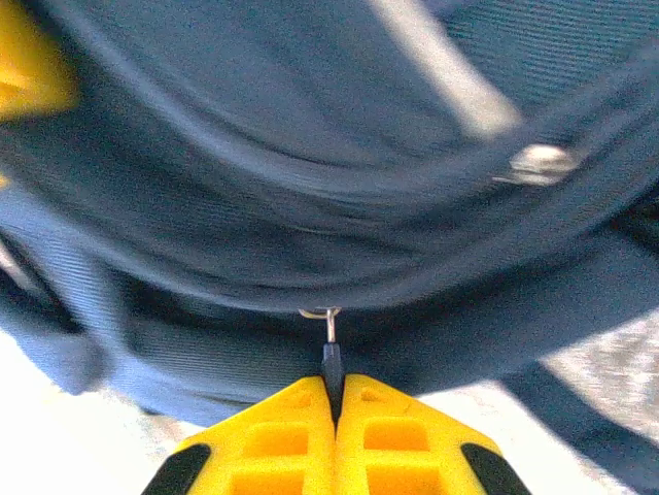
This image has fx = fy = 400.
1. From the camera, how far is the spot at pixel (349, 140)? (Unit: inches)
about 3.1 in
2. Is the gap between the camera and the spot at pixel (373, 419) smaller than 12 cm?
yep
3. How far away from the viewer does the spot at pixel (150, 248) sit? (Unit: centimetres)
about 9.0 cm
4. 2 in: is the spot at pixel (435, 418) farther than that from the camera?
yep
